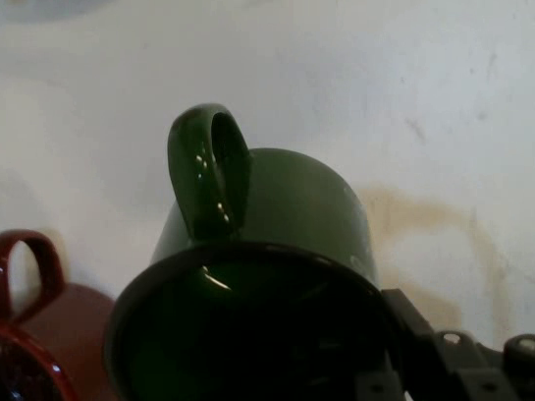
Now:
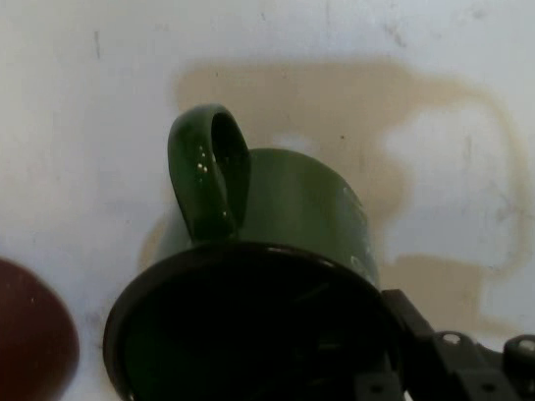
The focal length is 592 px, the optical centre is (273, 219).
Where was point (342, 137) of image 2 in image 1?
[372, 203]
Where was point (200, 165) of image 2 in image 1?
moved
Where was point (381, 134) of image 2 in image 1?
[403, 202]
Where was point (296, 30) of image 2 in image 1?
[340, 120]
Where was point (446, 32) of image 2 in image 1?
[455, 127]
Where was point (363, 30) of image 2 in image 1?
[391, 123]
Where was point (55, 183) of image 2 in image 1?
[142, 228]
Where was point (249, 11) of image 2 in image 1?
[305, 105]
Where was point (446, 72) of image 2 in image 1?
[455, 157]
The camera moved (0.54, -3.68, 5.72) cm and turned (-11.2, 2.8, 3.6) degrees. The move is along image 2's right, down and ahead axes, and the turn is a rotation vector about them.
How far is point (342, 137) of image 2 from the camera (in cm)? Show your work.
In image 1: (372, 203)
Lens distortion: small
Corrected for the turn = (372, 203) rotated by (11.2, -2.8, -3.6) degrees = (340, 80)
Shift in y = 80 - 137 = -57 px
Pixels from centre = 80 - 219 = -139 px
Depth = (focal length * move down - pixels from centre * move ahead) / shift = (592 * (-3.68) - (-139) * 5.72) / (-57) = (-2178.56 - (-795.08)) / (-57) = -1383.48 / (-57) = 24.3 cm
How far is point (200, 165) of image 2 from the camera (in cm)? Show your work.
In image 1: it moved, so can't triangulate
Depth by eye: about 13.5 cm
